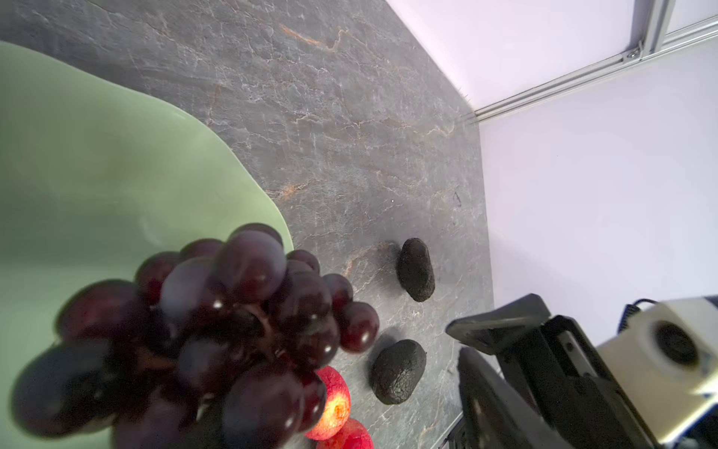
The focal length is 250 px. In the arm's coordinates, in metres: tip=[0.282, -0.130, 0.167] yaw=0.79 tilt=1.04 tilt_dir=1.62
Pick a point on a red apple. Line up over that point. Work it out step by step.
Red apple: pixel (337, 407)
Going straight down, the gripper lands at: (209, 325)
Gap right in the picture ≈ 0.093 m
Gap up in the picture ≈ -0.068 m
Picture right, in the arm's axes = (cos(yaw), sin(yaw)) = (cos(0.79), sin(0.79)) = (0.704, 0.710)
Picture up, in the arm's axes = (-sin(yaw), cos(yaw)) = (-0.710, 0.704)
Move = gap right * picture right + gap up * picture up = 0.093 * (0.704, 0.710) + (-0.068) * (-0.710, 0.704) = (0.114, 0.018) m
Goal = tip + move = (0.282, -0.130) + (0.114, 0.018) = (0.396, -0.112) m
Length of the move = sqrt(0.114^2 + 0.018^2) = 0.115 m
Already lined up (within 0.02 m)? 0.115 >= 0.02, so no
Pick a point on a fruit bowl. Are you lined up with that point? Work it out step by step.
Fruit bowl: pixel (123, 181)
Going straight down, the gripper lands at: (209, 325)
Gap right in the picture ≈ -0.064 m
Gap up in the picture ≈ 0.080 m
Picture right, in the arm's axes = (cos(yaw), sin(yaw)) = (cos(0.79), sin(0.79)) = (0.704, 0.710)
Picture up, in the arm's axes = (-sin(yaw), cos(yaw)) = (-0.710, 0.704)
Move = gap right * picture right + gap up * picture up = -0.064 * (0.704, 0.710) + 0.080 * (-0.710, 0.704) = (-0.102, 0.011) m
Goal = tip + move = (0.282, -0.130) + (-0.102, 0.011) = (0.180, -0.119) m
Length of the move = sqrt((-0.102)^2 + 0.011^2) = 0.103 m
Lined up (within 0.02 m)? 0.103 >= 0.02, so no
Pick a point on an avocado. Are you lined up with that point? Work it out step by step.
Avocado: pixel (400, 363)
Going straight down, the gripper lands at: (209, 325)
Gap right in the picture ≈ 0.201 m
Gap up in the picture ≈ -0.060 m
Picture right, in the arm's axes = (cos(yaw), sin(yaw)) = (cos(0.79), sin(0.79)) = (0.704, 0.710)
Picture up, in the arm's axes = (-sin(yaw), cos(yaw)) = (-0.710, 0.704)
Move = gap right * picture right + gap up * picture up = 0.201 * (0.704, 0.710) + (-0.060) * (-0.710, 0.704) = (0.184, 0.100) m
Goal = tip + move = (0.282, -0.130) + (0.184, 0.100) = (0.466, -0.030) m
Length of the move = sqrt(0.184^2 + 0.100^2) = 0.209 m
Lined up (within 0.02 m)? 0.209 >= 0.02, so no
